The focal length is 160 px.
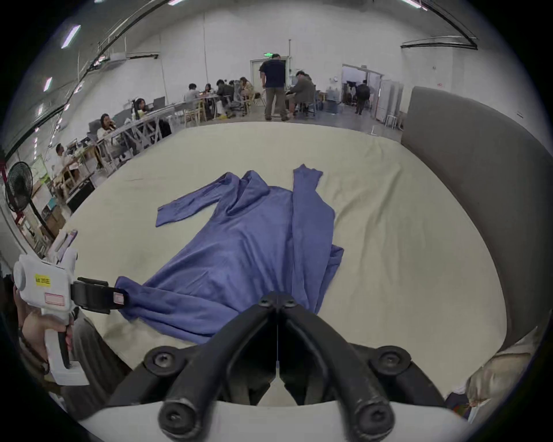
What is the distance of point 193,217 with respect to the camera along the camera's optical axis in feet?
1.24

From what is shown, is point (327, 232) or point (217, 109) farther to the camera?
point (217, 109)

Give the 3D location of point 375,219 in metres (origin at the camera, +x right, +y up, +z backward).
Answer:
(0.249, 0.004, -0.365)

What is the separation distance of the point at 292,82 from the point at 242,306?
274.79 inches

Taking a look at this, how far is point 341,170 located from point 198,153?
64.9 cm

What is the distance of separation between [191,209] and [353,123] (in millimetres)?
5075

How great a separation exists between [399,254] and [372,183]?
11.32 inches

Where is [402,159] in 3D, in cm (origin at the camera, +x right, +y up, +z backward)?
(70.5, 34.6, -69.4)

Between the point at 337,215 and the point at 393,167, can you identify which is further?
the point at 393,167

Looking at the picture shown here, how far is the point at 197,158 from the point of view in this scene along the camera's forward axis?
65.0 centimetres

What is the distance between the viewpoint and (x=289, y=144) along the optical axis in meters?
0.73

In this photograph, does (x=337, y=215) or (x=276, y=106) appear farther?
(x=276, y=106)

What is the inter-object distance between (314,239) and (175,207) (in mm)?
378

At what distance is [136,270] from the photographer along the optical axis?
26.6 cm

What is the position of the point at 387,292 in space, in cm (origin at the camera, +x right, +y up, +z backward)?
(20.3, -13.0, -23.7)

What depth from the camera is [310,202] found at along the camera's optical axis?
1.303ft

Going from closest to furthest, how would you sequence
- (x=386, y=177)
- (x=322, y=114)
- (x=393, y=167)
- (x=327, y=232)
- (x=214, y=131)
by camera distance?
(x=327, y=232) → (x=386, y=177) → (x=393, y=167) → (x=214, y=131) → (x=322, y=114)

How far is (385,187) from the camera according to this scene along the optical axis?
0.47m

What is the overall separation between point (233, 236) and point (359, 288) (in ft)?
0.85

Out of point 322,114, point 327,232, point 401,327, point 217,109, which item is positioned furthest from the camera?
point 322,114

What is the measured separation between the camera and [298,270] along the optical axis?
0.27 meters

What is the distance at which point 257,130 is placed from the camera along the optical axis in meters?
0.94

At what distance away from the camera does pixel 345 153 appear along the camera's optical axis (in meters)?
0.67
